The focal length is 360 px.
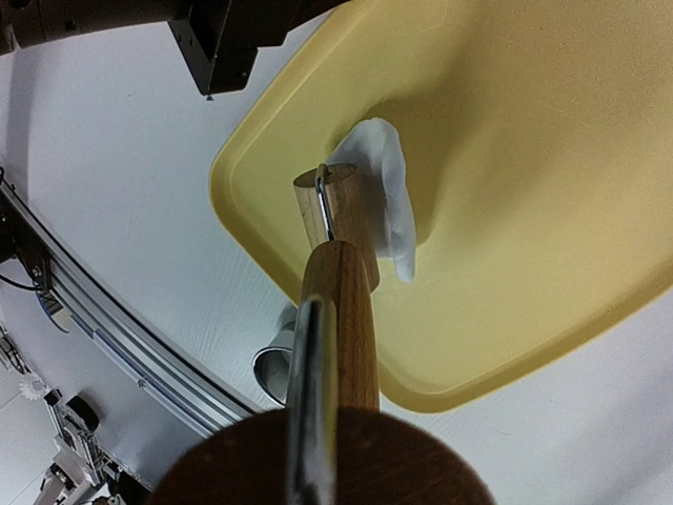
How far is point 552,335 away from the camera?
183 millimetres

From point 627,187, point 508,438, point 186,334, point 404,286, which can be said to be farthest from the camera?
point 186,334

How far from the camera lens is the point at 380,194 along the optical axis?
165mm

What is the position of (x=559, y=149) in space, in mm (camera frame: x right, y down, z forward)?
(111, -50, 146)

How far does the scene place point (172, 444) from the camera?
0.414 metres

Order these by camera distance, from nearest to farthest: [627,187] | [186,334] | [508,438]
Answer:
[627,187] < [508,438] < [186,334]

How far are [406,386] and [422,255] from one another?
0.331ft

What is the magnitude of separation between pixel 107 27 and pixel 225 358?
276 mm

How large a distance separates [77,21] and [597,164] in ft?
0.703

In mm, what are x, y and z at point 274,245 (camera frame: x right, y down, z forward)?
(-34, -5, 230)

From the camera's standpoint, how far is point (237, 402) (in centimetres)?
32.8

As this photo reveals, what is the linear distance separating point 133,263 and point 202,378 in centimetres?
13.1

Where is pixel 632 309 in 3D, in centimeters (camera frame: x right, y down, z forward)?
(17.6, 3.3, 15.7)

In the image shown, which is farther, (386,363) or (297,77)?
(386,363)

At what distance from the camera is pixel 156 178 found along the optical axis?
24.8 centimetres

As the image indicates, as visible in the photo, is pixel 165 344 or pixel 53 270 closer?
pixel 165 344

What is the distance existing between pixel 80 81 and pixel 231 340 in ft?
0.869

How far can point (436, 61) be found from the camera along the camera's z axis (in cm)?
15.1

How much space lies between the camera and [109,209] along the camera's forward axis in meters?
0.285

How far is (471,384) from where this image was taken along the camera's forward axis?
0.218 meters

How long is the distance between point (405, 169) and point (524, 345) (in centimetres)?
12.7

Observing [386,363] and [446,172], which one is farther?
[386,363]

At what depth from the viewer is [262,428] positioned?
53mm
